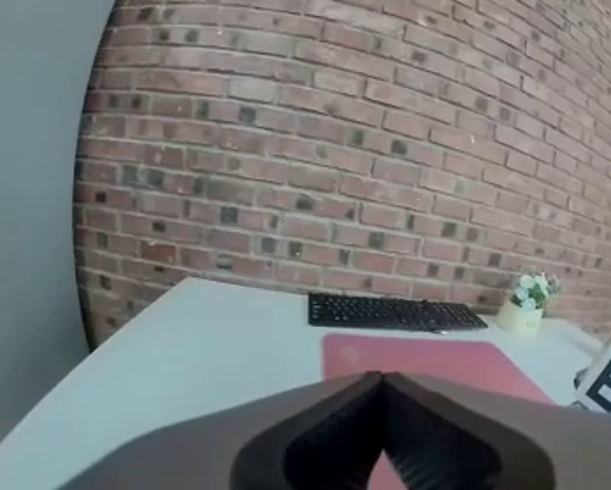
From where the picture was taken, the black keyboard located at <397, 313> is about 22 inches away.
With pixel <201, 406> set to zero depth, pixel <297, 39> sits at 9 inches.
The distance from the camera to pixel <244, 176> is 24 inches.
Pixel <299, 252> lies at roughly 26 inches from the camera.
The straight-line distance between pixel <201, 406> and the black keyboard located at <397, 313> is 17 inches.
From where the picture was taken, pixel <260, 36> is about 21 inches away.
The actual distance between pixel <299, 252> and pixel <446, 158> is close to 17 inches.
